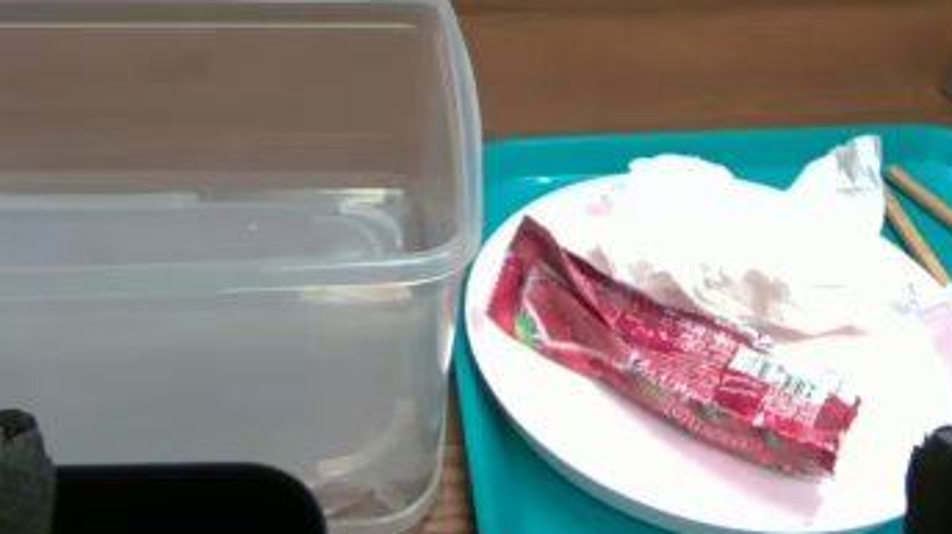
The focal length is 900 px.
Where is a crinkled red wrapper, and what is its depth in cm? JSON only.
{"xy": [767, 408], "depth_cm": 30.3}
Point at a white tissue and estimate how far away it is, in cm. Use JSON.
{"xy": [767, 255], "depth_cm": 36.3}
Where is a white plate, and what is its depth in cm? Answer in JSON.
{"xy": [637, 463], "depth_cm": 29.6}
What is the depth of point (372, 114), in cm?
39.8
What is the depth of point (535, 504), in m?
0.29
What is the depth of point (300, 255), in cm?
38.4
